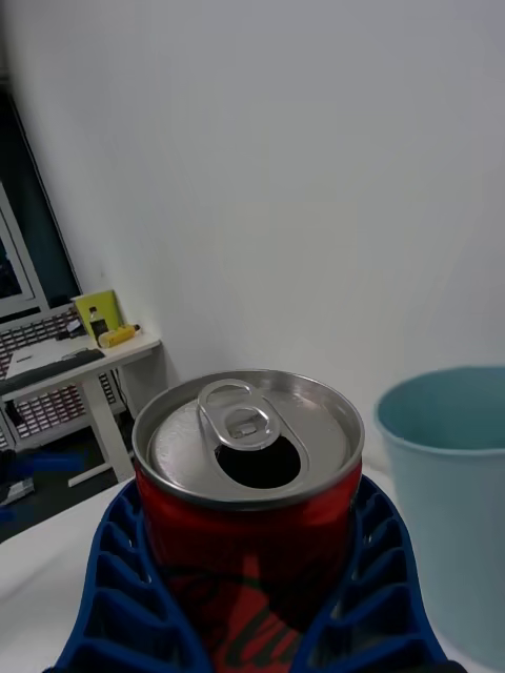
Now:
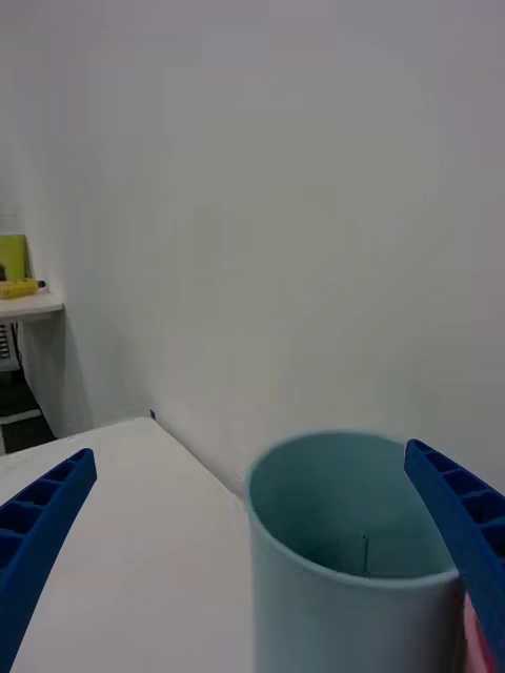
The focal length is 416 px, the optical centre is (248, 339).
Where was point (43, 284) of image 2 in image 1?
[138, 327]
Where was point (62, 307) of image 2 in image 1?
[159, 343]
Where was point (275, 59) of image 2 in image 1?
[315, 88]
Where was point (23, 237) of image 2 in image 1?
[111, 291]
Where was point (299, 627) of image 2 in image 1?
[441, 505]
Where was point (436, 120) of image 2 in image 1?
[461, 101]
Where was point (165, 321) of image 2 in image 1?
[260, 327]
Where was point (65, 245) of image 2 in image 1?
[153, 287]
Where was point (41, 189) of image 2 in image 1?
[122, 246]
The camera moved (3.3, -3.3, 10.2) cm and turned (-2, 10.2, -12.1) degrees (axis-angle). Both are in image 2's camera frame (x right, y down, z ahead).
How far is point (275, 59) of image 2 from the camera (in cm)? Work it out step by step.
Same point in image 1: (315, 88)
Lens distortion: too large to triangulate
Depth by eye ≈ 42.7 cm
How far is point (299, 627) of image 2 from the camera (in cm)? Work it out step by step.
Same point in image 1: (441, 505)
Lens distortion: too large to triangulate
Depth by eye ≈ 25.2 cm
